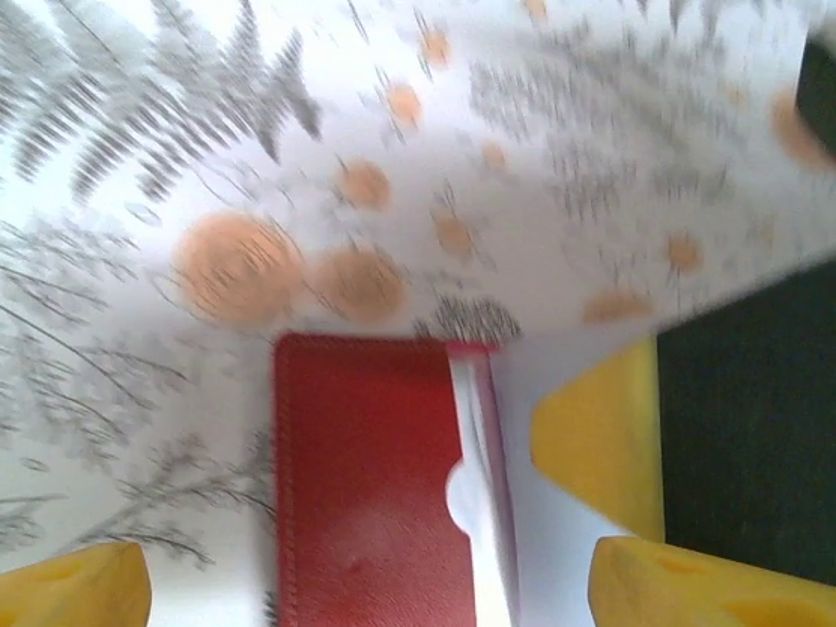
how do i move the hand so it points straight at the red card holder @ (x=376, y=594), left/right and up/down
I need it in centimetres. That's 0.3 centimeters right and 6.5 centimeters down.
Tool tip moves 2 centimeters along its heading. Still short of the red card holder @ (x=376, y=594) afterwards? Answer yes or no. Yes.
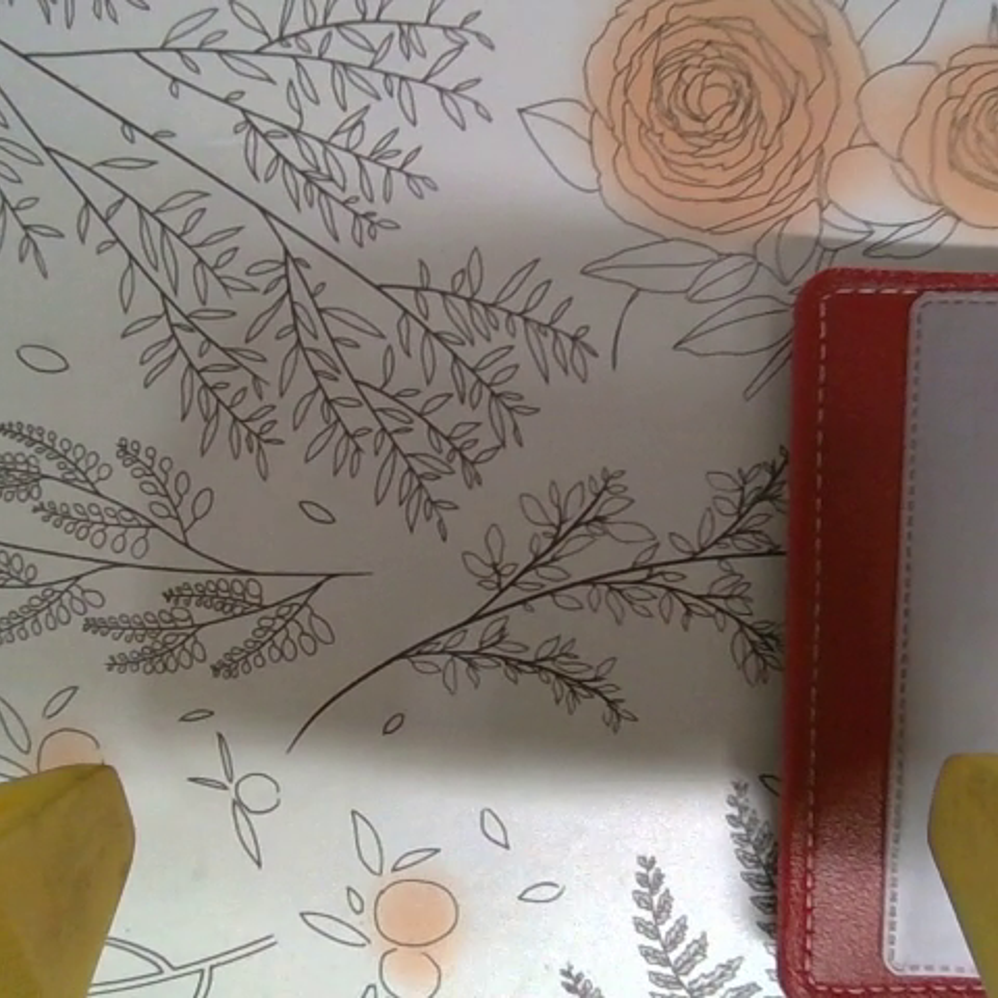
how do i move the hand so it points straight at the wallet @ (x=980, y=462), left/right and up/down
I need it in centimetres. That's 6.2 centimeters right and 2.9 centimeters up.
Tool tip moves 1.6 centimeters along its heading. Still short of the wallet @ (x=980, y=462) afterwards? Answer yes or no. Yes.
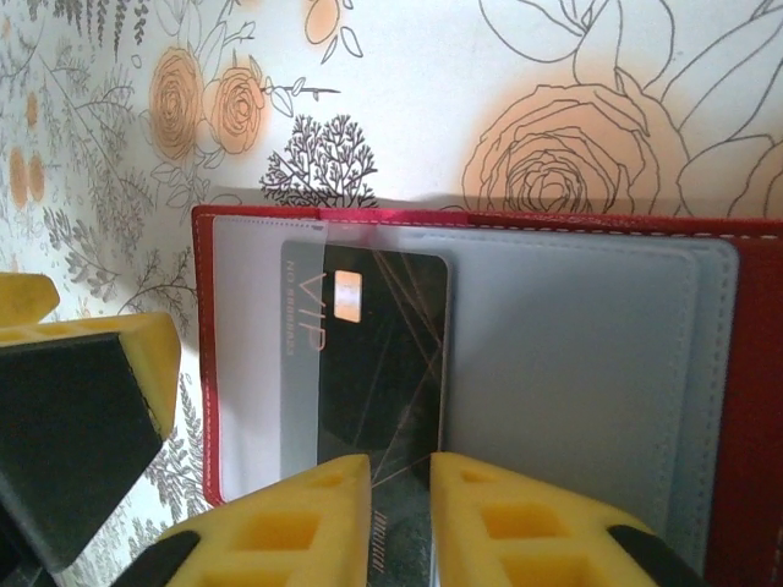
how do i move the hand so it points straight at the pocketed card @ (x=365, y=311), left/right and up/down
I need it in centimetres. That's 0.8 centimeters left and 2.1 centimeters up.
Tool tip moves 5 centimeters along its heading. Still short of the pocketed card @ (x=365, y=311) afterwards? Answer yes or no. No.
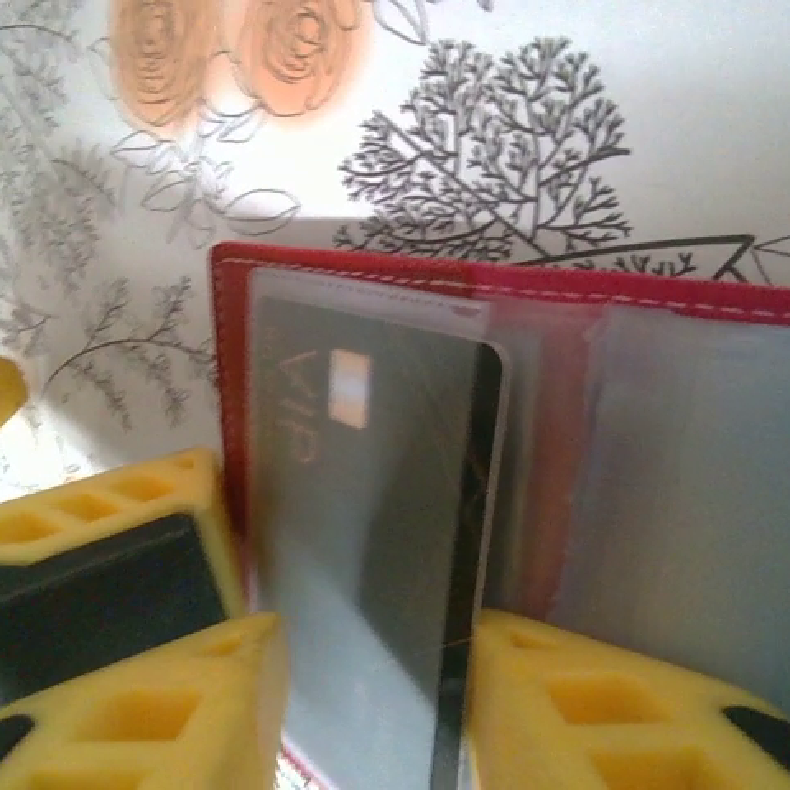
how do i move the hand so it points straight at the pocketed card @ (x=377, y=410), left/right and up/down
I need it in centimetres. That's 0.1 centimeters right and 3.0 centimeters up.
